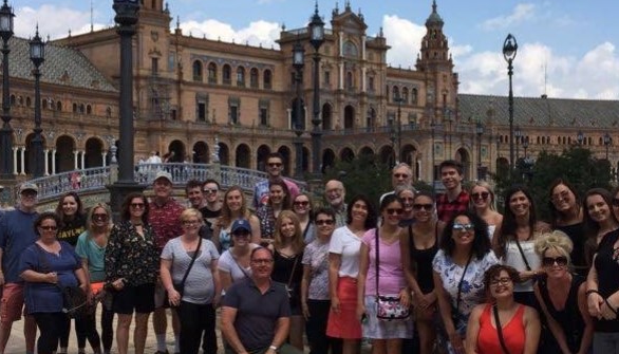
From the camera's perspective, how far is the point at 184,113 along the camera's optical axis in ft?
260

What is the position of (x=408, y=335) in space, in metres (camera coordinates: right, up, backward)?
(0.85, -1.37, -7.33)

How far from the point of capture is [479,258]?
674 cm

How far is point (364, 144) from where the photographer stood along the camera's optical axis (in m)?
79.5

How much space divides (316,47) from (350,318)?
14.4 m

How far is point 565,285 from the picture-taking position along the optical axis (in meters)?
6.29

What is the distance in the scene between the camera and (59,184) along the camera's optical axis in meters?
31.3

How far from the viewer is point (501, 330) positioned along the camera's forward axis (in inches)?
249

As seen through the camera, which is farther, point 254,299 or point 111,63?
point 111,63

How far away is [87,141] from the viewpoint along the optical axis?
67435 mm

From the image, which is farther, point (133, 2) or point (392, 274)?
point (133, 2)

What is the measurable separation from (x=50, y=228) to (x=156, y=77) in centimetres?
6873

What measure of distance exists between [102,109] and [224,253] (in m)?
66.6

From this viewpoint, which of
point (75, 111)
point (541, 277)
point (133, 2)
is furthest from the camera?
point (75, 111)

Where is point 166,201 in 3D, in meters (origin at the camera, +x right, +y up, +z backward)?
(-1.60, -0.27, -9.62)

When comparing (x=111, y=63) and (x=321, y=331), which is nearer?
(x=321, y=331)

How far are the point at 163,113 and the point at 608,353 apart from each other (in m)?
70.6

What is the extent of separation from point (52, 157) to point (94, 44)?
19.4 m

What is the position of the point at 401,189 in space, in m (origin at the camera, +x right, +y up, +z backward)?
(0.86, -0.12, -7.95)

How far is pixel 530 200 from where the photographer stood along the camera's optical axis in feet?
22.2

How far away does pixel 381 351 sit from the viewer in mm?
7508

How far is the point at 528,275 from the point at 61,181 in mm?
27248

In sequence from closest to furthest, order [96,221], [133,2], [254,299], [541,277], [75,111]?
1. [541,277]
2. [254,299]
3. [96,221]
4. [133,2]
5. [75,111]
